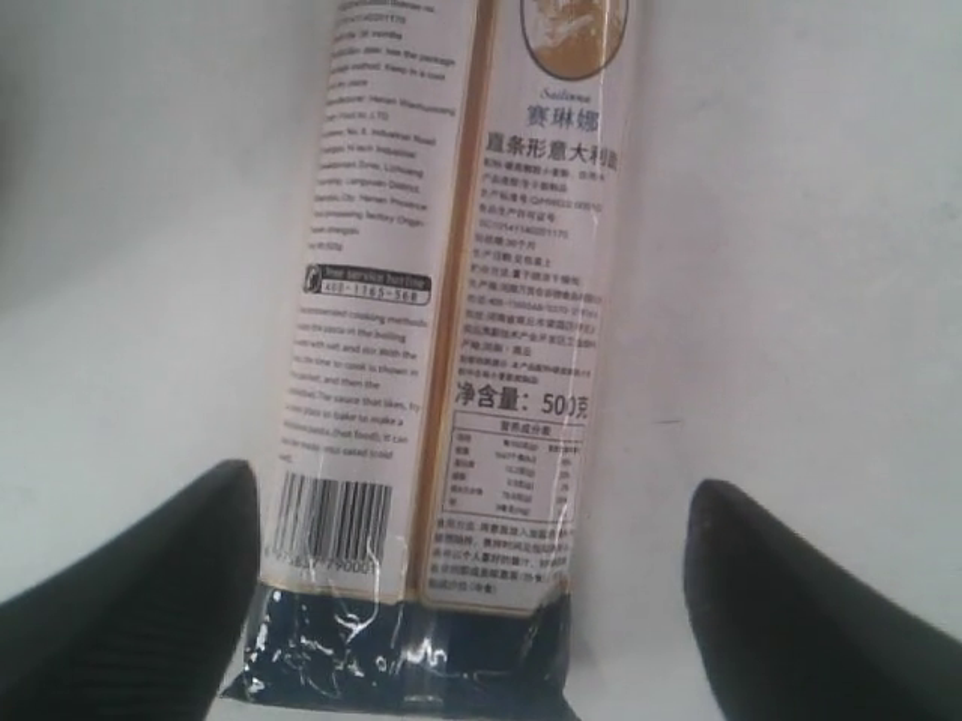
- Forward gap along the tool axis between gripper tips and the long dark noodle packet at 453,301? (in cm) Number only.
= 9
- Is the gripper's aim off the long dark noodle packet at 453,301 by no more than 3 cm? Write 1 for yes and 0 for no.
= 1
